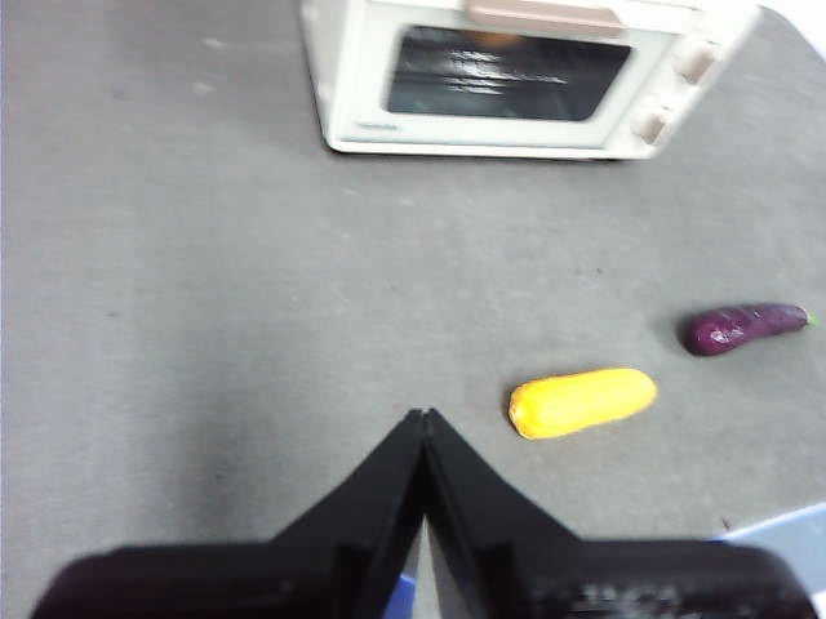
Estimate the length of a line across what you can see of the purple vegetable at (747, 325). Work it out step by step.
Physical span ~ 3.3 cm
Opposite edges: (741, 306), (751, 339)
Span in pixels = sqrt((751 - 741)**2 + (339 - 306)**2) = 34 px
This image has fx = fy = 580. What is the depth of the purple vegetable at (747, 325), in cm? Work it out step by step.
Distance = focal length * physical span / span in pixels = 580 * 3.3 / 34 = 56.3 cm
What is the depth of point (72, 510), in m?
0.36
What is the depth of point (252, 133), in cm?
56.6
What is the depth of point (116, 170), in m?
0.50
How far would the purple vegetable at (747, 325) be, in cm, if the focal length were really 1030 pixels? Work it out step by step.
Distance = focal length * physical span / span in pixels = 1030 * 3.3 / 34 = 100.0 cm
